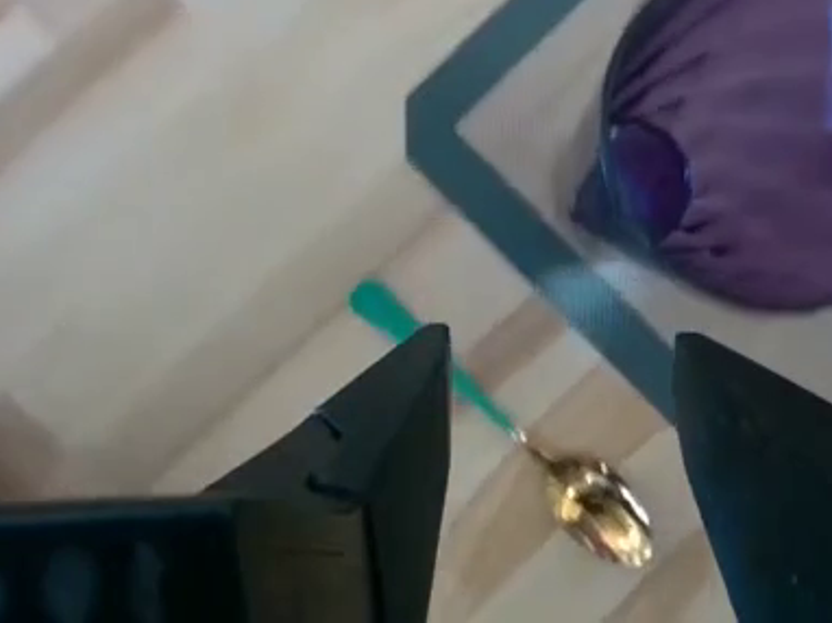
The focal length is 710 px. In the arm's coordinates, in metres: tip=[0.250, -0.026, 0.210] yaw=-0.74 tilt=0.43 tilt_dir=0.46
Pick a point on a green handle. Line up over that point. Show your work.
Green handle: at (434, 353)
Where the gripper would land: (453, 305)
Gap right in the image: about -0.022 m
Gap up in the image: about 0.003 m
Image right, in the arm's axes = (cos(yaw), sin(yaw)) = (cos(-0.74), sin(-0.74)) = (0.738, -0.674)
Image up, in the arm's axes = (-sin(yaw), cos(yaw)) = (0.674, 0.738)
Move = gap right * image right + gap up * image up = -0.022 * (0.738, -0.674) + 0.003 * (0.674, 0.738) = (-0.014, 0.017) m
New position = tip + move = (0.250, -0.026) + (-0.014, 0.017) = (0.236, -0.009) m
Length of the move = sqrt((-0.014)^2 + 0.017^2) = 0.022 m
Already lined up (within 0.02 m)? 0.022 >= 0.02, so no
